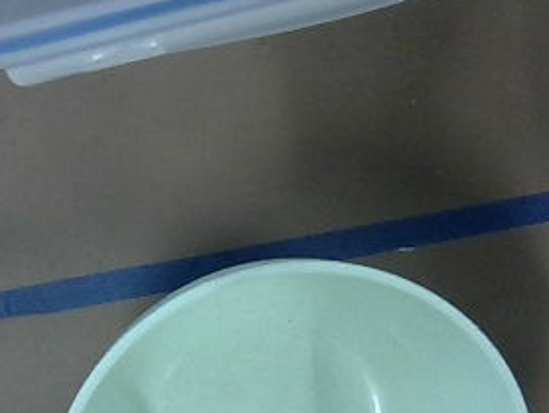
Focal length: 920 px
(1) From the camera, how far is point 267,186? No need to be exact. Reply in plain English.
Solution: Seen from the camera, point 267,186 lies at a depth of 11 inches.
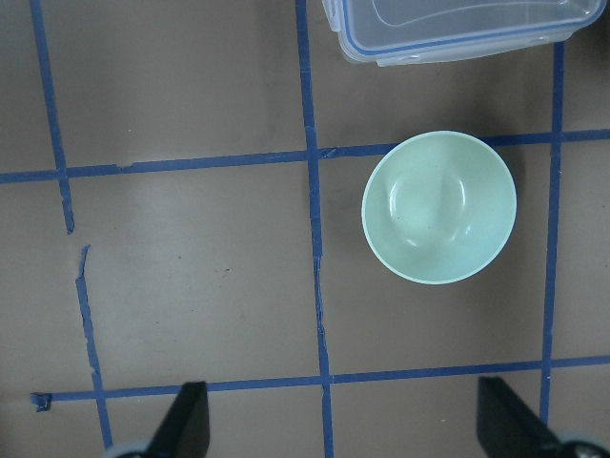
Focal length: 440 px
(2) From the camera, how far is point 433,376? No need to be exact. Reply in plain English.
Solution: Seen from the camera, point 433,376 lies at a depth of 19 inches.
